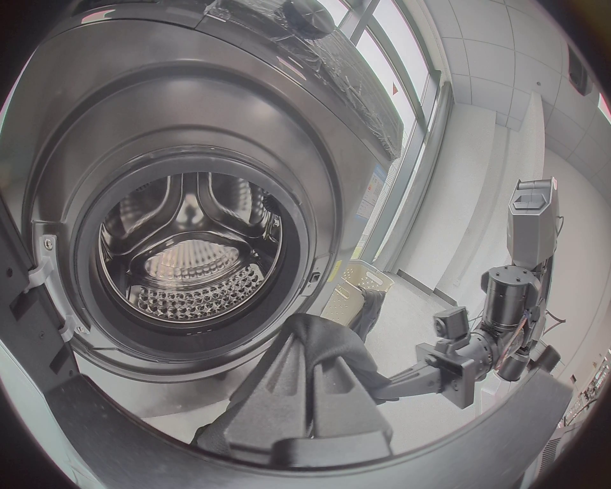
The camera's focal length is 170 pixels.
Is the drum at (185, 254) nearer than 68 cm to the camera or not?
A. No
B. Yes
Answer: B
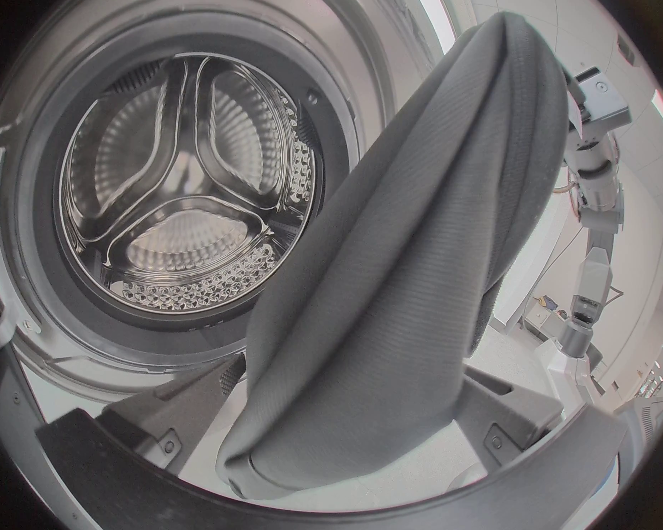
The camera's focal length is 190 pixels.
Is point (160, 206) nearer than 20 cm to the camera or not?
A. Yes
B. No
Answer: B
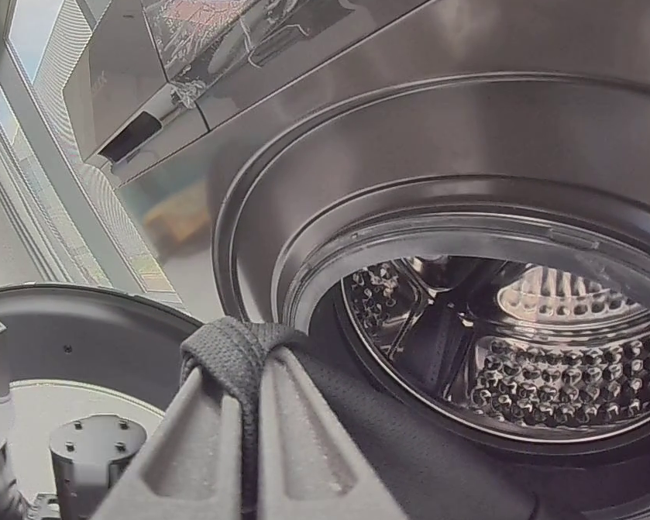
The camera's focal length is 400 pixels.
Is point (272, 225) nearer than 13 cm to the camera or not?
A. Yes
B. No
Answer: B
